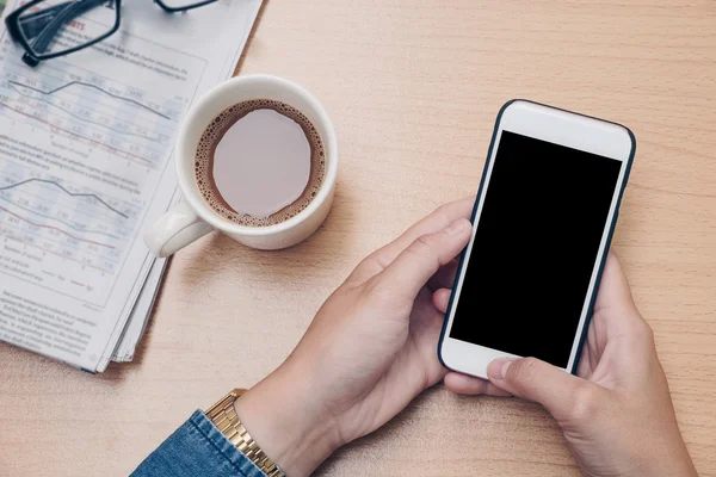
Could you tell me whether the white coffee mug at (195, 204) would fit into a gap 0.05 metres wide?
no
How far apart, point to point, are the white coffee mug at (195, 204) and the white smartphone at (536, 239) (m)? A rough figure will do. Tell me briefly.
Around 0.17 metres, point to point.
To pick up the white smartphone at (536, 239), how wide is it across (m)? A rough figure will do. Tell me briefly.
I'd say 0.07 metres.
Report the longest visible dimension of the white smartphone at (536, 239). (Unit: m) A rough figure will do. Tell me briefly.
I make the white smartphone at (536, 239) about 0.14 metres.
